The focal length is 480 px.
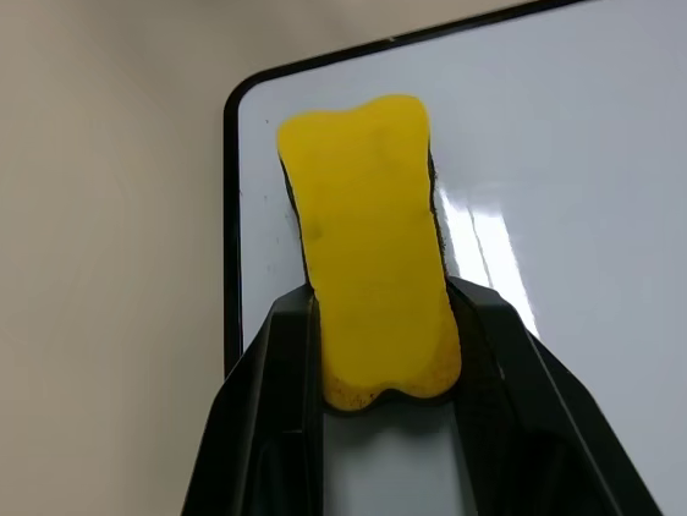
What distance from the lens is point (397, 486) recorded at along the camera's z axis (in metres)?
0.091

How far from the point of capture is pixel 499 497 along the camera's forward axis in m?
0.069

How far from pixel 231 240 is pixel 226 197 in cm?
1.3

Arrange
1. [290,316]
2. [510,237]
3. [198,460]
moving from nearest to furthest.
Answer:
[198,460] → [290,316] → [510,237]

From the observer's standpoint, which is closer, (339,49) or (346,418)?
(346,418)

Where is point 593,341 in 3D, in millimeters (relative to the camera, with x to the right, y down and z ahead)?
(50, 17, 97)

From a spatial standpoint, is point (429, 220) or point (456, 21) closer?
point (429, 220)

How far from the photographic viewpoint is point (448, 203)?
0.116m

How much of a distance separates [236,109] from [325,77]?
2.7 cm

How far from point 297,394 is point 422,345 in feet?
0.092

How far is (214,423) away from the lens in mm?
65

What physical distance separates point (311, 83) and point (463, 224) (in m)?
0.059

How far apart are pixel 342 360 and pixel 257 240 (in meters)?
0.043

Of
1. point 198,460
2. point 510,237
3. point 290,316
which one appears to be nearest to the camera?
point 198,460

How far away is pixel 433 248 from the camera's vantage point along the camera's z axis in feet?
0.301

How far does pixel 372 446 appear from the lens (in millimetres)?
95

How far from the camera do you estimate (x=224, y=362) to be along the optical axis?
104 millimetres

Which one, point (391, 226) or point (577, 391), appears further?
point (391, 226)

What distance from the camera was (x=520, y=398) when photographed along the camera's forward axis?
0.213 ft

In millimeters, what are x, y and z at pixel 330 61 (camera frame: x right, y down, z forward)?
(-4, -55, 136)

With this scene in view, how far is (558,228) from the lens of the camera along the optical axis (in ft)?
0.353

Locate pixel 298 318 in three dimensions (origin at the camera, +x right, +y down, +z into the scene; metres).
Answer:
(-0.008, 0.010, 0.081)

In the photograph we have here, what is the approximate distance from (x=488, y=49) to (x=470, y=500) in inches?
4.31
